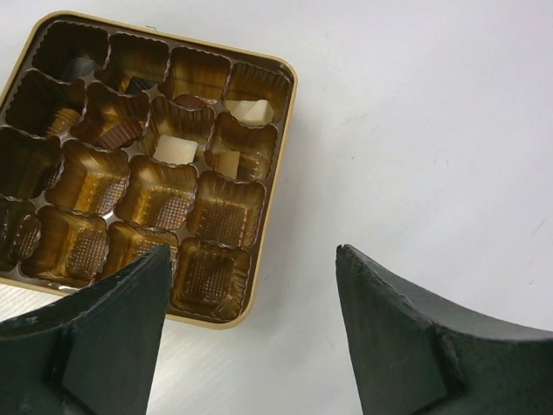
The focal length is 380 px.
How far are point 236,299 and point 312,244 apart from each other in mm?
75

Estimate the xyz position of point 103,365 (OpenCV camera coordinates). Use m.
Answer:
(-0.038, 0.035, 0.080)

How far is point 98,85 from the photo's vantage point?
24.0 centimetres

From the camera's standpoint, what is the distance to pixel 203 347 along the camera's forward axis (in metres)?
0.252

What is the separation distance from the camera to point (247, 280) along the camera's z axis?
21.9 centimetres

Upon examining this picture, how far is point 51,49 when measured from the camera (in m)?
0.250

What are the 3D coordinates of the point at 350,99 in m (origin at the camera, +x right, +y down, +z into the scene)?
(0.062, -0.092, 0.323)

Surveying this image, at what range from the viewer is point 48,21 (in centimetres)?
24.5

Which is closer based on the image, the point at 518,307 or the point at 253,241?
the point at 253,241

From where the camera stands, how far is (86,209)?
0.255 m

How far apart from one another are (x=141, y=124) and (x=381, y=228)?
0.629ft

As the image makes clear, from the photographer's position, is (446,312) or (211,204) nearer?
(446,312)

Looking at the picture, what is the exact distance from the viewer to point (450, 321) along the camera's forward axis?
7.6cm

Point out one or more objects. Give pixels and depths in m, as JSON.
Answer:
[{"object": "table", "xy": [457, 129], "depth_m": 0.328}]

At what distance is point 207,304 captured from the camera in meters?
0.251

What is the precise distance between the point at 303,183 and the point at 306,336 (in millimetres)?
114

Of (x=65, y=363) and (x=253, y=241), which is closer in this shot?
(x=65, y=363)

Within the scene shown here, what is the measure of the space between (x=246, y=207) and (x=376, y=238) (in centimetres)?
10.2
